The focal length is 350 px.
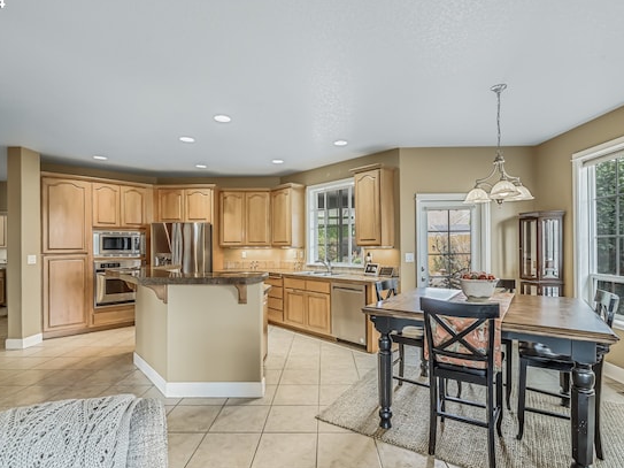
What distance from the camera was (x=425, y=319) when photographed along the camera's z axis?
2.15 metres

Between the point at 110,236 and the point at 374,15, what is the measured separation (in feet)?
16.7

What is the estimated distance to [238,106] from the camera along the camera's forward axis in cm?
324

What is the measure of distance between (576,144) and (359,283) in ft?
9.45

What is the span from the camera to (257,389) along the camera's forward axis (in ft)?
9.79

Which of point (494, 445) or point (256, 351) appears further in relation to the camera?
point (256, 351)

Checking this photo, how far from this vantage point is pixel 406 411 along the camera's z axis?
8.79 ft

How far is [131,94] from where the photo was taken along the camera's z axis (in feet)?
9.79

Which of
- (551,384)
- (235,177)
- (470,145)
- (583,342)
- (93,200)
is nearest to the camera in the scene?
(583,342)

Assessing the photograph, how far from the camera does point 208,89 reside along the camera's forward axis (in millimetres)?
2876

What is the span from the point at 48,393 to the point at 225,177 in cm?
420

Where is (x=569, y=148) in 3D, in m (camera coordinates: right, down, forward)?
(2.93, -0.96, 3.90)

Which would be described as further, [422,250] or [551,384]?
[422,250]

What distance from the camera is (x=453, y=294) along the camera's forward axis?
3.04 meters

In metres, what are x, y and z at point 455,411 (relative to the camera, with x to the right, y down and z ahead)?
(1.12, 1.38, 2.67)

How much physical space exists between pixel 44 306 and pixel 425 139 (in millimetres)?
5542

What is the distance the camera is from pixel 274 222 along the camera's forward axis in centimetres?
609

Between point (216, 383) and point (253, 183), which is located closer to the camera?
point (216, 383)

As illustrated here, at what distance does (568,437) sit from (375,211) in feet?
9.83

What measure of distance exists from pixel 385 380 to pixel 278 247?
13.1ft

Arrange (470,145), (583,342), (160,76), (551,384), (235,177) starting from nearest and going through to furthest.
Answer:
(583,342) → (160,76) → (551,384) → (470,145) → (235,177)

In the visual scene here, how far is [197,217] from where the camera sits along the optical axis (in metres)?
6.05

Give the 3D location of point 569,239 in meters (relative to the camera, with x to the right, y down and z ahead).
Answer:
(2.94, 0.07, 3.90)
